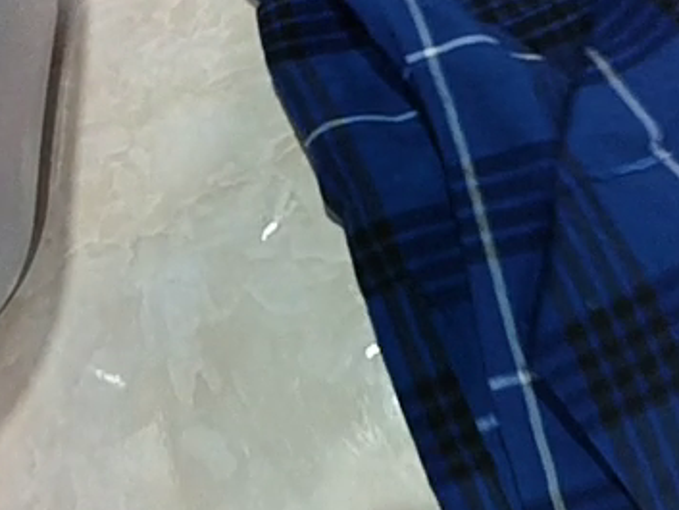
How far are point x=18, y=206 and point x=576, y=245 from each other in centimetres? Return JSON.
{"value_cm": 22.2}
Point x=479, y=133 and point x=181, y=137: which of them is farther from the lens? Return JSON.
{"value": "point x=181, y=137"}
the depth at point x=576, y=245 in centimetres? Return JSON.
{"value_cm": 20.9}
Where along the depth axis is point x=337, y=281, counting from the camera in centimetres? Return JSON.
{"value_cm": 25.7}
